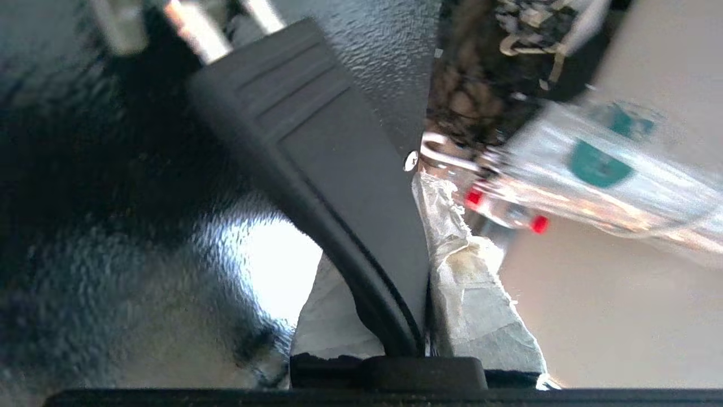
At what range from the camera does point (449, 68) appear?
64.2cm

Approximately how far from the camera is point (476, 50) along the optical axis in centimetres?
64.1

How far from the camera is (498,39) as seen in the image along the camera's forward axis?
2.112 ft

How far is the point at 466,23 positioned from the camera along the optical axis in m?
0.612

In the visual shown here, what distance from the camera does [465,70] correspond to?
2.149ft

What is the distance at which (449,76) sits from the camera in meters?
0.649
